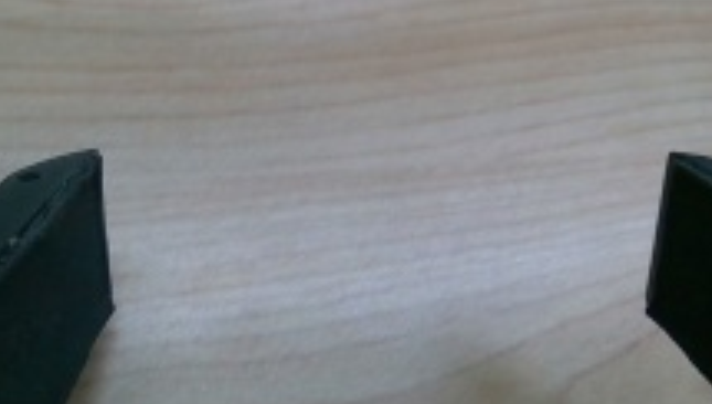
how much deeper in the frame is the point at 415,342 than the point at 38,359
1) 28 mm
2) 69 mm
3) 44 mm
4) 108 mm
3
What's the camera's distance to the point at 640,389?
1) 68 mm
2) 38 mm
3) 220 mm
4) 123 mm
4
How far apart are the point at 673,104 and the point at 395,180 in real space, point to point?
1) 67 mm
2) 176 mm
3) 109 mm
1
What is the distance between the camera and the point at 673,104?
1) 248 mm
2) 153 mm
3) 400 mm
2
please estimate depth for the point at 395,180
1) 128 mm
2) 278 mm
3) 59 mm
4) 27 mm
1
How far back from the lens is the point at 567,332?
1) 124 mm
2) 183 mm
1
